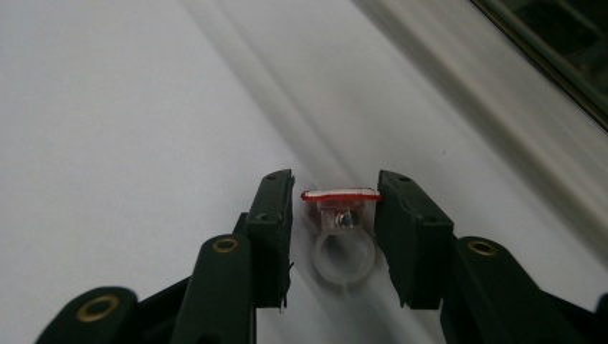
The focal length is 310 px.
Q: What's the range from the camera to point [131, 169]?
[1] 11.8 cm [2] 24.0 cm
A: [1] 11.8 cm
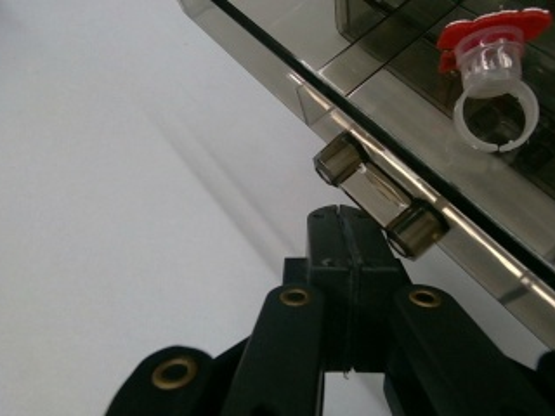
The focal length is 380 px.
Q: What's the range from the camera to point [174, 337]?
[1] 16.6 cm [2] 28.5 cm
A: [1] 16.6 cm
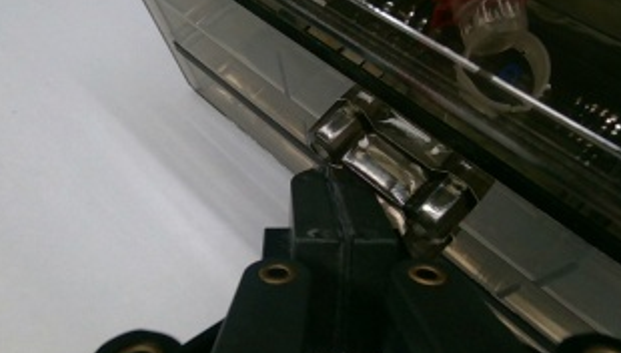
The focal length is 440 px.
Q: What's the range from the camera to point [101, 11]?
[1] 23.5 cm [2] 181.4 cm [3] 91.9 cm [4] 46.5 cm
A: [1] 23.5 cm
